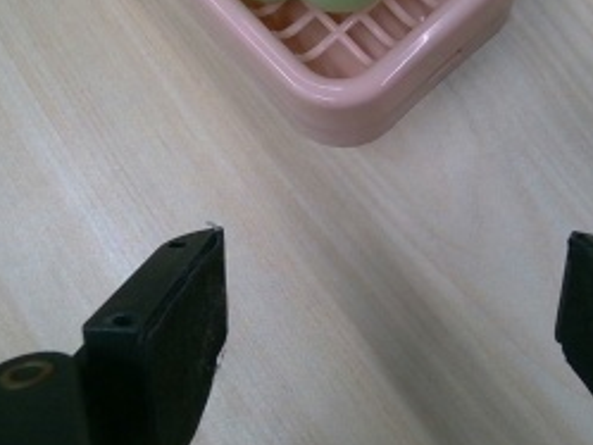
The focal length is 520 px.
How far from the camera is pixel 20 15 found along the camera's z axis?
0.18 m

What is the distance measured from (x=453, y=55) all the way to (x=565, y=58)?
0.04 meters

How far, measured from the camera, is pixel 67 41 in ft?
0.59

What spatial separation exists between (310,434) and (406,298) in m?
0.05

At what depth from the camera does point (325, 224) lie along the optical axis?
0.535 ft

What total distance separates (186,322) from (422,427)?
0.10 m

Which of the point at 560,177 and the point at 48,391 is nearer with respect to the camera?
the point at 48,391

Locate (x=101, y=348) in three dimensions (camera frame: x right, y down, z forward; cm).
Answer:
(-2.4, 1.6, 6.7)

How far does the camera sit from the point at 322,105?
0.443ft

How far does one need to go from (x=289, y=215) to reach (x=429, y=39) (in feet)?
0.22

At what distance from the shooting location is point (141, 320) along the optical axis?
0.224 ft

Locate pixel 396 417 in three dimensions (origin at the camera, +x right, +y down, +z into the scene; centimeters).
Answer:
(3.1, 5.9, 15.5)

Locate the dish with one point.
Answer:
(375, 65)

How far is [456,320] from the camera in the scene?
15.6 centimetres

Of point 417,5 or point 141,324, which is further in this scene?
point 417,5

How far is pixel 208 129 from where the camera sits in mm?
171

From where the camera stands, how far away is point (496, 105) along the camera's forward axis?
16.1cm

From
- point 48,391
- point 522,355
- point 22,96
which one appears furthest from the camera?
point 22,96
